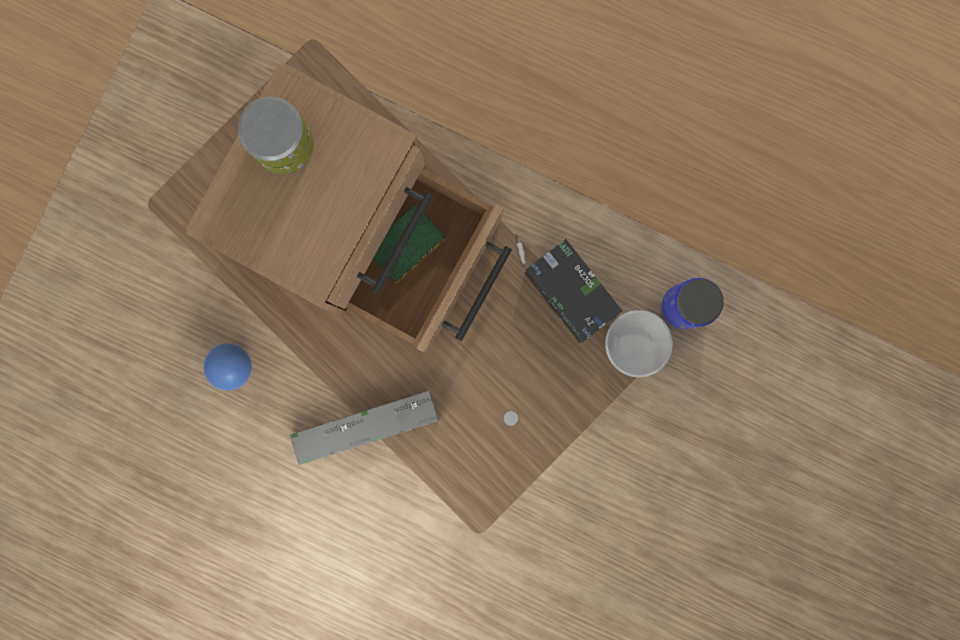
distance from the jar near (692, 303) to the ball near (227, 366): 64 centimeters
distance from the box near (572, 291) to point (546, 578): 41 centimeters
distance from point (348, 58) to the bowl near (638, 343): 99 centimeters
distance from point (949, 224) to point (274, 106): 154 centimeters
distance from point (718, 304) to point (425, 283): 42 centimeters
the ball near (227, 366) z distance from camera: 177 centimeters
